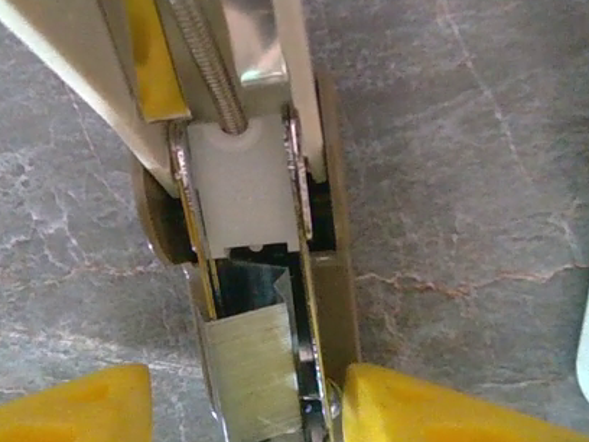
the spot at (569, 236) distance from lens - 9.8 cm
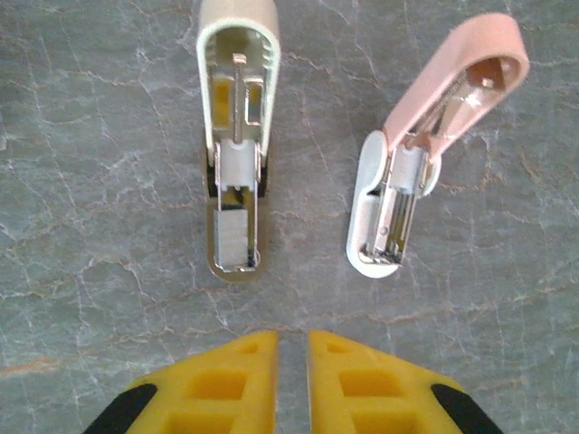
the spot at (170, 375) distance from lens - 6.7 cm
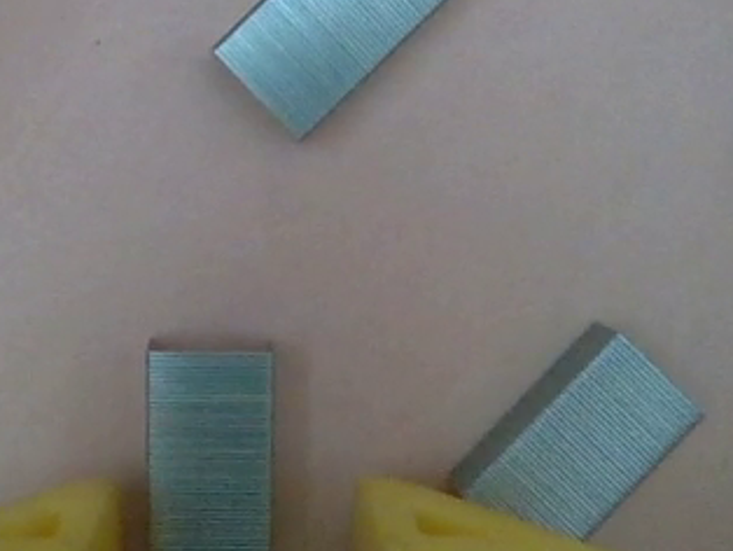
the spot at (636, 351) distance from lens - 9.5 cm
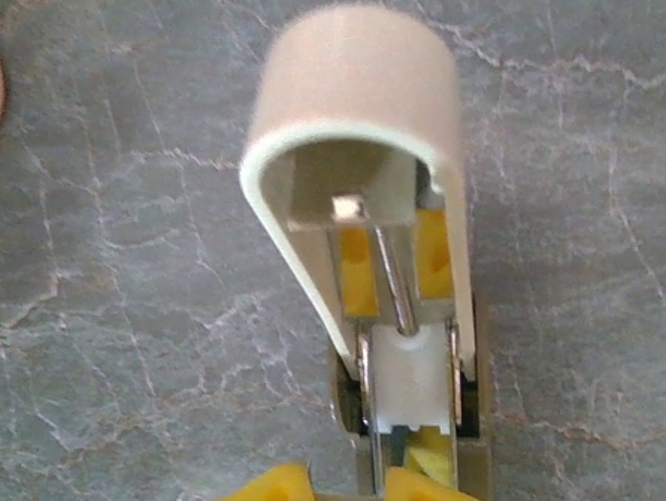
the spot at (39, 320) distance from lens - 14.1 cm
